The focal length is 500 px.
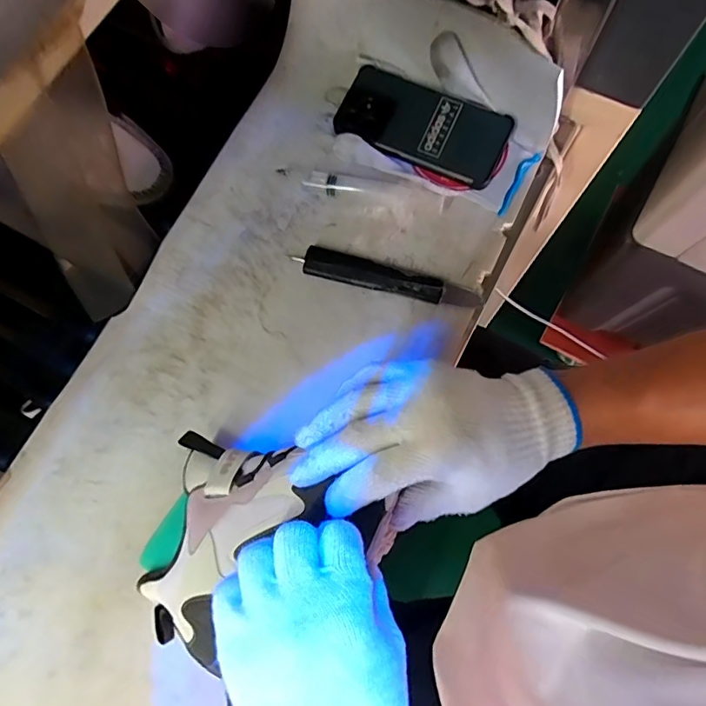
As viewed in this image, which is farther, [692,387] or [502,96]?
[502,96]

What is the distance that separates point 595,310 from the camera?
101.8cm

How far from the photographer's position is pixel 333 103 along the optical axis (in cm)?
51.9

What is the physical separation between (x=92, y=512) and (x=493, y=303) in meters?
0.643

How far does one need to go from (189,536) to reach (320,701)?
155 mm

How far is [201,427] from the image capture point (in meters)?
0.442

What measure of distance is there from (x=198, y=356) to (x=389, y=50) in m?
0.359

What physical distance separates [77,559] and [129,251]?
0.882 ft

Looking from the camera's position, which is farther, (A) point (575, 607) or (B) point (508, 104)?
(B) point (508, 104)

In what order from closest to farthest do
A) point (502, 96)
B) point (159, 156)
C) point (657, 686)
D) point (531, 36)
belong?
1. point (657, 686)
2. point (531, 36)
3. point (502, 96)
4. point (159, 156)

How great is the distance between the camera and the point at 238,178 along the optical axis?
0.504 m

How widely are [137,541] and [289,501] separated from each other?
0.167m

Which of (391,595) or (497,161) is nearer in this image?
(497,161)

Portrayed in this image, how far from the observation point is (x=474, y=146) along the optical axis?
0.629m

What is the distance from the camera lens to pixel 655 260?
2.452ft

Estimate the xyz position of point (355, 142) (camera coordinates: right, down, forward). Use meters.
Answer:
(0.002, -0.207, 0.494)

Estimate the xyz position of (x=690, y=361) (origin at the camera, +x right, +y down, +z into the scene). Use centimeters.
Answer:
(22.6, 0.6, 33.5)

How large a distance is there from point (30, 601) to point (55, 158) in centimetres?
34.6

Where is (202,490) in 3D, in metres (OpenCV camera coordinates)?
(-0.112, 0.103, 0.374)

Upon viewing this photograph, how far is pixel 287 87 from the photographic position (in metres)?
0.530

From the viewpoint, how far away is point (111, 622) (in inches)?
15.86

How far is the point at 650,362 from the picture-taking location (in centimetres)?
34.1

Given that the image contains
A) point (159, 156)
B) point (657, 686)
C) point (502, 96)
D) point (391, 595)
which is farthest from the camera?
point (391, 595)
